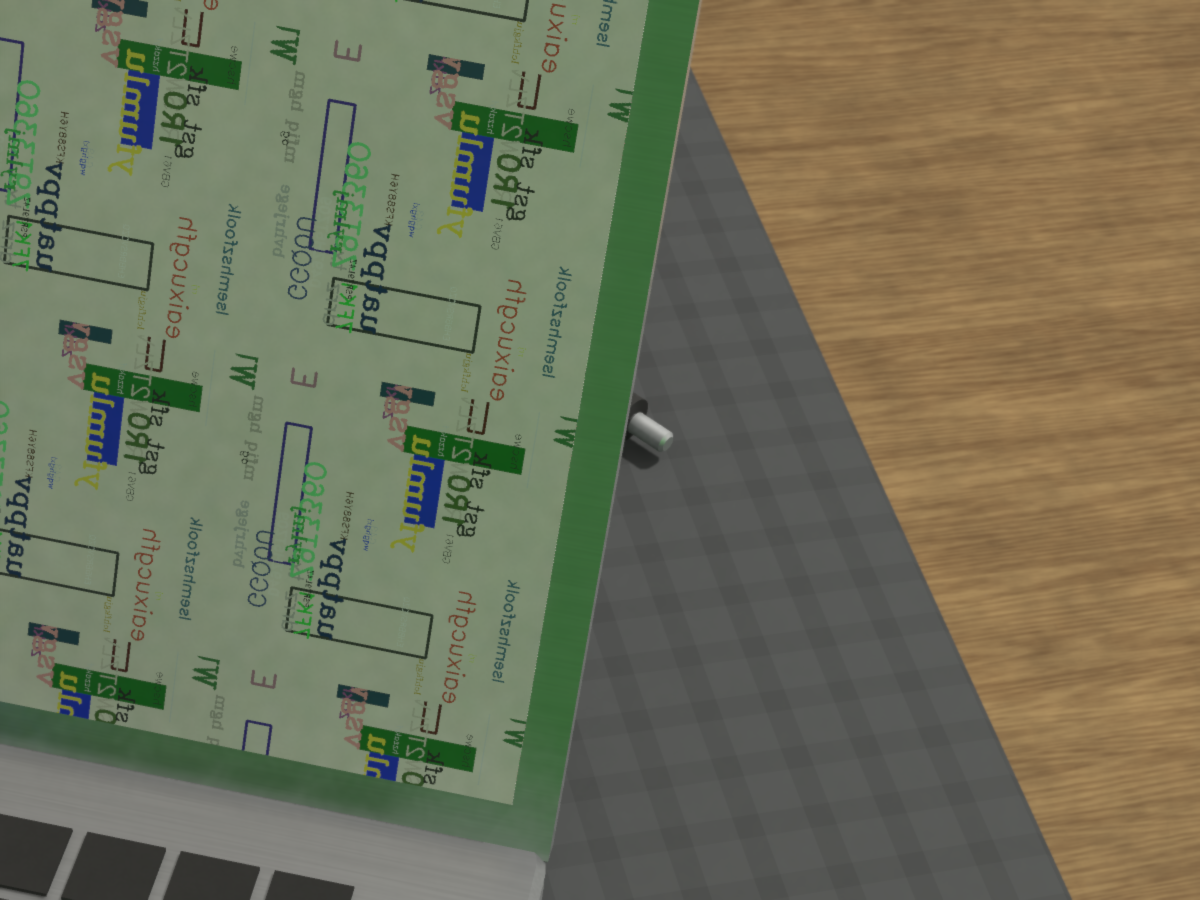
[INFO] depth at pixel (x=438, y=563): 500 millimetres
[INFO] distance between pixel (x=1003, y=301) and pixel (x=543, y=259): 1626 millimetres
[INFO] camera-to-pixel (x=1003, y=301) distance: 2069 millimetres
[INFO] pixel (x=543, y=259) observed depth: 480 millimetres
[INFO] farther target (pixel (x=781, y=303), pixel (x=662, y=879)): pixel (x=781, y=303)
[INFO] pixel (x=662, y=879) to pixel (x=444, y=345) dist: 123 millimetres
